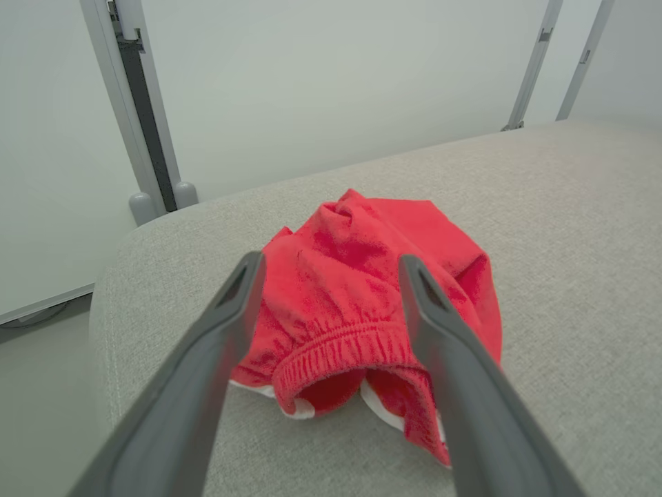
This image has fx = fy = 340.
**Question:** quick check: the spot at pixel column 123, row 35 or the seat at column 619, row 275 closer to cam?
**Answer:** the seat at column 619, row 275

